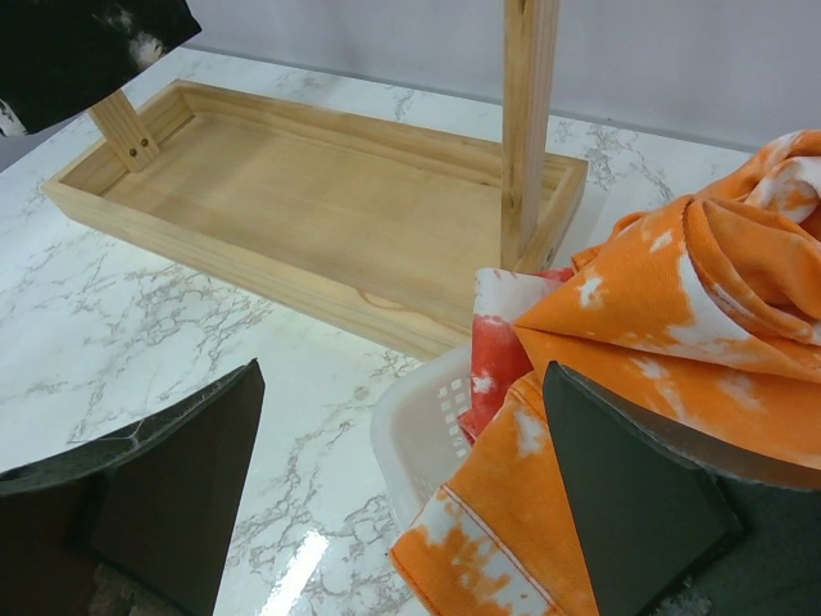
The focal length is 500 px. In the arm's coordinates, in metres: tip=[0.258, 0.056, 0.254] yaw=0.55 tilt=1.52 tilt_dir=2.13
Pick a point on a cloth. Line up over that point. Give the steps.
Cloth: pixel (690, 313)
Where the gripper would land: (431, 487)
Error right in the picture ≈ 0.105 m
Error up in the picture ≈ 0.038 m
Picture right, in the arm's axes = (cos(yaw), sin(yaw)) = (cos(0.55), sin(0.55)) = (0.853, 0.523)
Picture up, in the arm's axes = (-sin(yaw), cos(yaw)) = (-0.523, 0.853)
Move = error right * picture right + error up * picture up = 0.105 * (0.853, 0.523) + 0.038 * (-0.523, 0.853) = (0.070, 0.087) m
New position = tip + move = (0.258, 0.056) + (0.070, 0.087) = (0.328, 0.143) m
Length of the move = sqrt(0.070^2 + 0.087^2) = 0.112 m
Lined up before the move (within 0.02 m)? 0.112 >= 0.02, so no
